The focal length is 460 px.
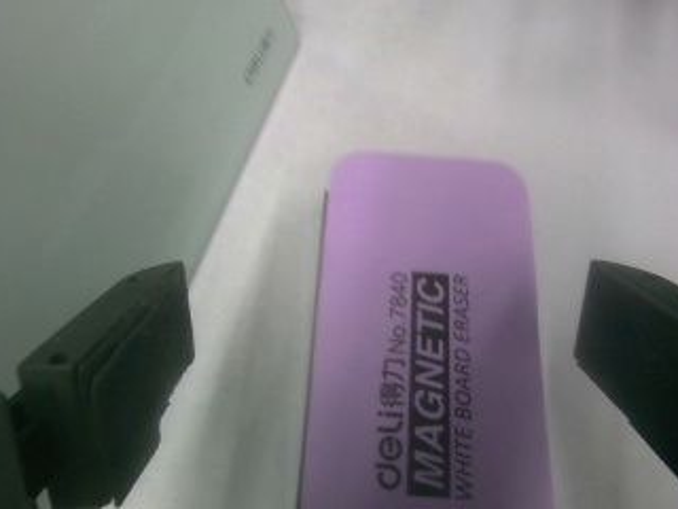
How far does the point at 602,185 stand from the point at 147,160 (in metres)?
0.138

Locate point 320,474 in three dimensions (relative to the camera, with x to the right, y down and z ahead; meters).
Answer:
(-0.004, 0.044, 0.091)

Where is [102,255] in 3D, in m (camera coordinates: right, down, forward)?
(-0.054, 0.000, 0.105)

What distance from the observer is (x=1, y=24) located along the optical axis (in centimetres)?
8.0

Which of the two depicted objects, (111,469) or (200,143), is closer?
(111,469)

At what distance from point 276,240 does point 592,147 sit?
0.110 metres

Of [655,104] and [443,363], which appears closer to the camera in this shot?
[443,363]

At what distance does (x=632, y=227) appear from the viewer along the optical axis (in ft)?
0.476

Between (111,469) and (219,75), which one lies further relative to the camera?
(219,75)

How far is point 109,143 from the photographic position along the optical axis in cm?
10.2

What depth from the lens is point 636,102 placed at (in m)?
0.162

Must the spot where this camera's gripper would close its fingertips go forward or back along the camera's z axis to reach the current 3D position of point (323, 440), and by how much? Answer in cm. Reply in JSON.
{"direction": "back", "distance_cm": 2.0}

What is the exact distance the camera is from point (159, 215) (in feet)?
0.387

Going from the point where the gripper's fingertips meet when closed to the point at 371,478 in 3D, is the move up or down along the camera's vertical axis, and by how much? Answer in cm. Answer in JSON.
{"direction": "down", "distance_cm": 3.7}

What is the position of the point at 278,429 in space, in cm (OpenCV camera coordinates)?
(-1.6, 4.6, 12.0)

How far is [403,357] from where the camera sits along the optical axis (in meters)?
0.100

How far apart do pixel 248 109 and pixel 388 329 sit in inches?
3.31

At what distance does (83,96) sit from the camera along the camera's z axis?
95 mm

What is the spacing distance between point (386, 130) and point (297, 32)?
5.2cm

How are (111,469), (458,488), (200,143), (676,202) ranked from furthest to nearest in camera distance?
(676,202) > (200,143) > (458,488) > (111,469)

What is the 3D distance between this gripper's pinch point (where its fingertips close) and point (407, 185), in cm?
2.6

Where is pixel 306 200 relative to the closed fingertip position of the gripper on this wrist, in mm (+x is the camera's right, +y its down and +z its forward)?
(-20, -24, 29)

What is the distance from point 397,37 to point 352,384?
0.129 metres

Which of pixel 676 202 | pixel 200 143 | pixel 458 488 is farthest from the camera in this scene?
pixel 676 202

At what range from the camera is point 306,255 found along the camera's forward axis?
0.448 feet

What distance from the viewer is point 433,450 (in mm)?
94

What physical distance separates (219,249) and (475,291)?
0.074m
